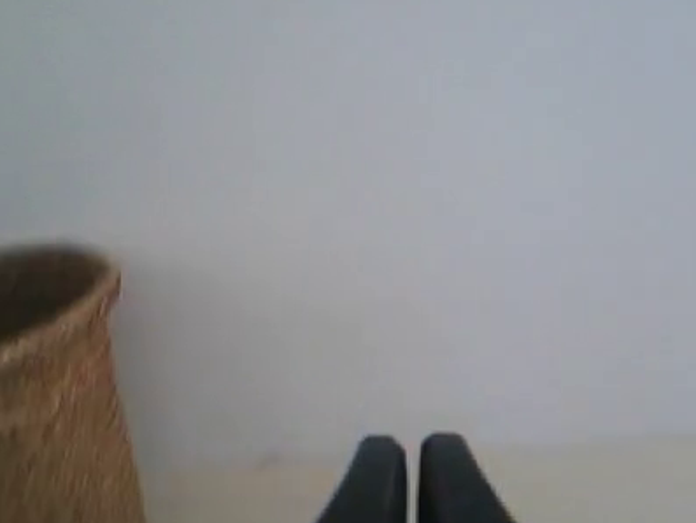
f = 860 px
Taking depth into account, the spot at [475, 422] and the spot at [409, 390] are 6.1 centimetres apart.
The distance from the camera to the spot at [209, 257] is 66.8 centimetres.
The distance of the spot at [42, 292] from the spot at [176, 113] is about 16.8 centimetres.
Relative to the camera, the spot at [409, 390] sits at a depth of 69.2 centimetres.
The real-world distance between the spot at [632, 306] and the spot at [209, 257] is approximately 32.1 centimetres.
